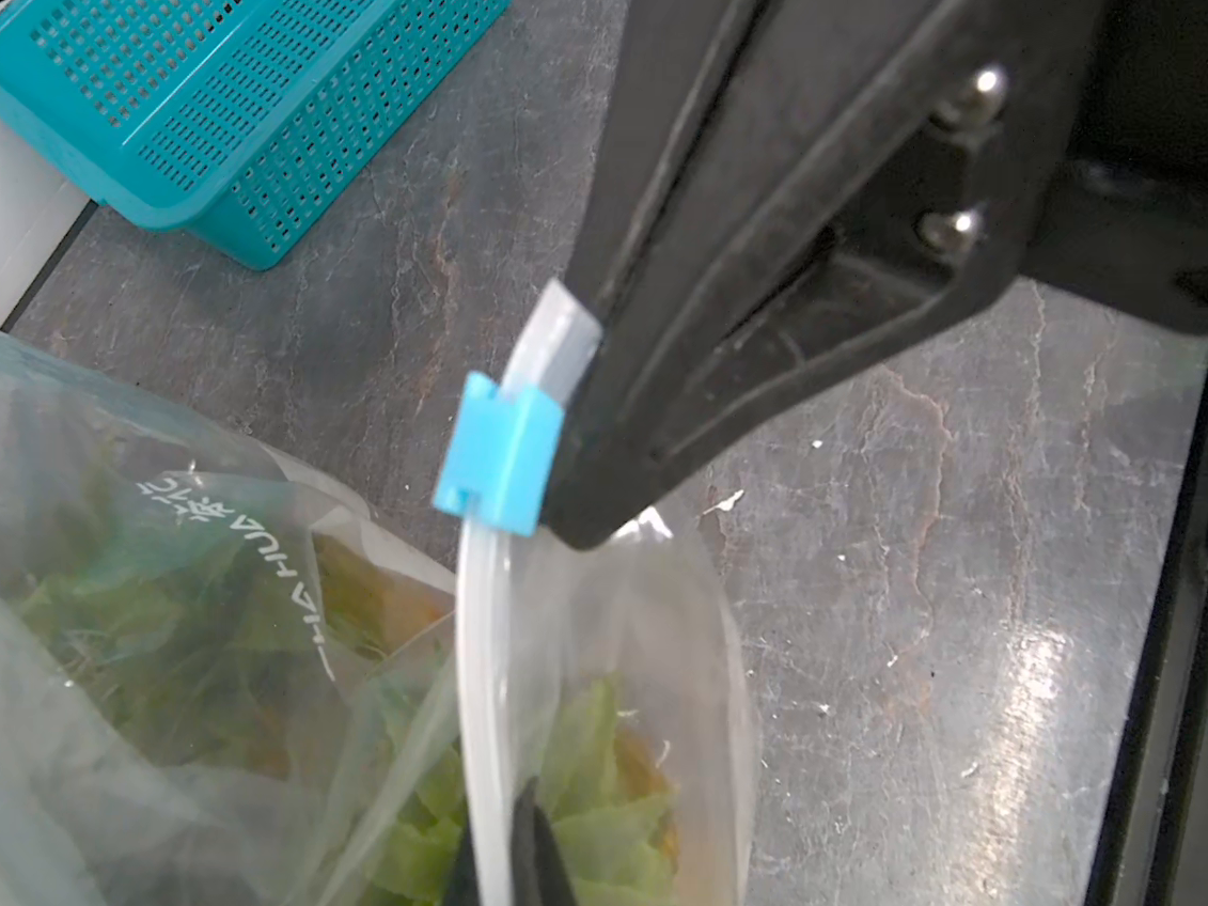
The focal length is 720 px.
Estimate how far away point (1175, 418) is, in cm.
35.6
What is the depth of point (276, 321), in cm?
48.8
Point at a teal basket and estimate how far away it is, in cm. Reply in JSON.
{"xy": [221, 49], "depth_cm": 58.9}
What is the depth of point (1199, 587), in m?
0.33
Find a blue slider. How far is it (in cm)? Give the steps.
Location: (505, 433)
Edges: (452, 440), (550, 467)
Apparent size = sqrt((550 - 452)^2 + (467 - 440)^2) = 102 px
Physical size: about 1.1 cm
Depth = focal length * physical size / apparent size = 720 * 1.1 / 102 = 7.8 cm
